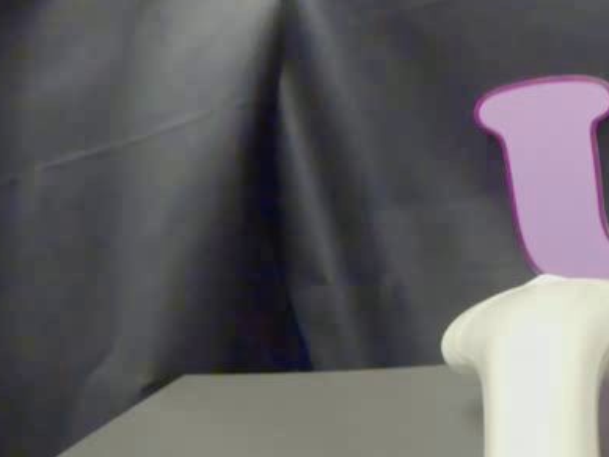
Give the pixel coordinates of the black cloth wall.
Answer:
(51, 148)

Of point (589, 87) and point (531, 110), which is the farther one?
point (531, 110)

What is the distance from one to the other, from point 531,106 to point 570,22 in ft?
0.379

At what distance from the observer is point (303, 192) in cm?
57.1

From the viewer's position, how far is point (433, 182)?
564mm

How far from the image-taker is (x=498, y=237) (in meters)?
0.542

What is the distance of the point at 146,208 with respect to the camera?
19.05 inches

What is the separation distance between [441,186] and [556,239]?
0.146 m

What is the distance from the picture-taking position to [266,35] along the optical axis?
22.32 inches

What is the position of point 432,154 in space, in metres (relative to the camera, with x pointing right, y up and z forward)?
(0.138, 0.095, 0.561)

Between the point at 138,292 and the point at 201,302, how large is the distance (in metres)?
0.066

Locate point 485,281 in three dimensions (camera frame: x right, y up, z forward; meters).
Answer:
(0.204, -0.069, 0.553)

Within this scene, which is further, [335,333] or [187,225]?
[335,333]

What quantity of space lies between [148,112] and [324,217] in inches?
9.34

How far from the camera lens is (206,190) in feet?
1.677

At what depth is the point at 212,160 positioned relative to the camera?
1.704 feet

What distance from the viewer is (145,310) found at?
18.26 inches

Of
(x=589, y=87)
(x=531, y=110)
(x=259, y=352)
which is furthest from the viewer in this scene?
(x=259, y=352)
